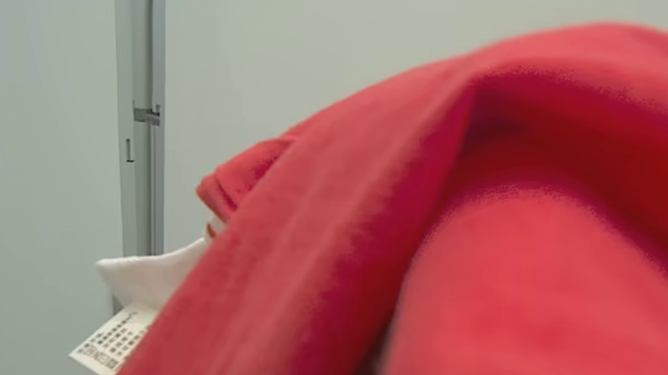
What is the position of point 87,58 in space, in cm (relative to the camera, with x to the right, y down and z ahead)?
(-32.7, -17.2, 86.5)

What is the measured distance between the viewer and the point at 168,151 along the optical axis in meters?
1.05

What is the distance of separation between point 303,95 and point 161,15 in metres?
0.27

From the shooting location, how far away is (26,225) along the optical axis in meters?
0.83

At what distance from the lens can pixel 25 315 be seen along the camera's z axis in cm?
85.4

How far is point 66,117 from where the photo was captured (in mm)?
851

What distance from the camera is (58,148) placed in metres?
0.85

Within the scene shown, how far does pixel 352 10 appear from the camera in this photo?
2.774 ft

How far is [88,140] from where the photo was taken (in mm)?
887

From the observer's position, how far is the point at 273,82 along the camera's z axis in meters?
0.93

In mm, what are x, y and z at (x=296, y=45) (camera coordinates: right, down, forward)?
(-51, -206, 898)

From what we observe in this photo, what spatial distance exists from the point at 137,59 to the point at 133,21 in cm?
5.5

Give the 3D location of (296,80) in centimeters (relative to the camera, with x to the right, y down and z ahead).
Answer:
(-5.2, -15.6, 90.9)

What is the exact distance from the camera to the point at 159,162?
3.482ft

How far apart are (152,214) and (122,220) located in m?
0.11

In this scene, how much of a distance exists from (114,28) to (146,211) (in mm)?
297
